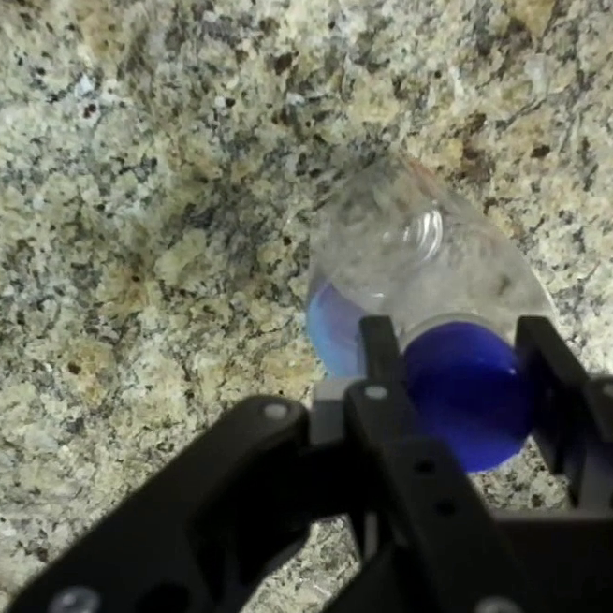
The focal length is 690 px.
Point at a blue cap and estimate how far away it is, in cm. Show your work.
Pixel: (467, 386)
Opposite edges: (442, 325), (499, 464)
Size in pixels = √((499 - 442)² + (464 - 325)²) = 150 px
Physical size ≈ 3.2 cm
Distance = focal length · physical size / size in pixels = 690 · 3.2 / 150 = 14.7 cm
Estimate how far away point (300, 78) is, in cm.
29.6
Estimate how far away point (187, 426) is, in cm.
35.1
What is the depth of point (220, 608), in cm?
9.6
